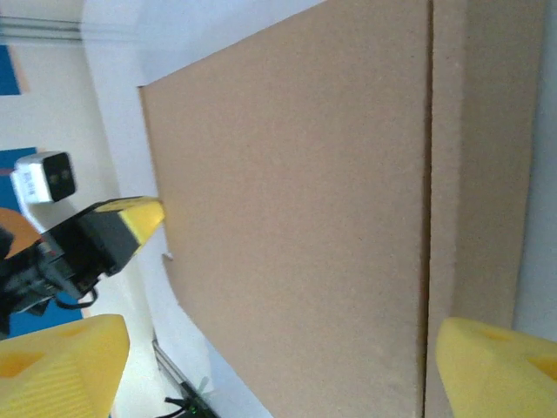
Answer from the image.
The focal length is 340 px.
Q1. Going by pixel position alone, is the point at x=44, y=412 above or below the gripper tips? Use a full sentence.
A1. In the photo, the point at x=44, y=412 is below the gripper tips.

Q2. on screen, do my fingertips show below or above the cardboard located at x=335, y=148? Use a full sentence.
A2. In the image, the fingertips are below the cardboard located at x=335, y=148.

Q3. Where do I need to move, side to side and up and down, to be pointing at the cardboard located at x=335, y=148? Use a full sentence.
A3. The gripper is lined up with the cardboard located at x=335, y=148 once it moves 20 mm to the right and 35 mm up.

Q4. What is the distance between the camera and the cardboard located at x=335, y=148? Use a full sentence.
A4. The cardboard located at x=335, y=148 lies at roughly 129 mm from the camera.

